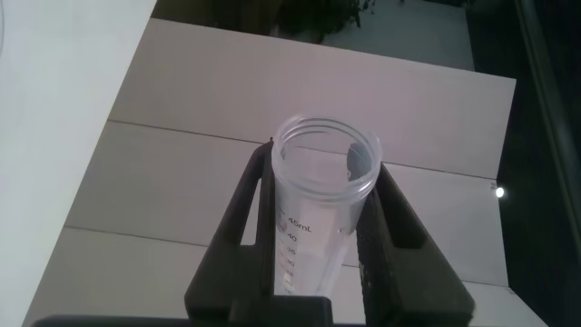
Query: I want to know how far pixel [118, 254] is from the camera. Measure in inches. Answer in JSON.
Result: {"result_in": 34.7}
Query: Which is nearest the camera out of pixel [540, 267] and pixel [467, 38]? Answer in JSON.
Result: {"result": "pixel [540, 267]"}
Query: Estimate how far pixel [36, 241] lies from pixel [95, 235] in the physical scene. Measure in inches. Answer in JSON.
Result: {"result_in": 31.8}
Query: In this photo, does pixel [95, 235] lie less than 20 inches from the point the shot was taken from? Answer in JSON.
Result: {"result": false}
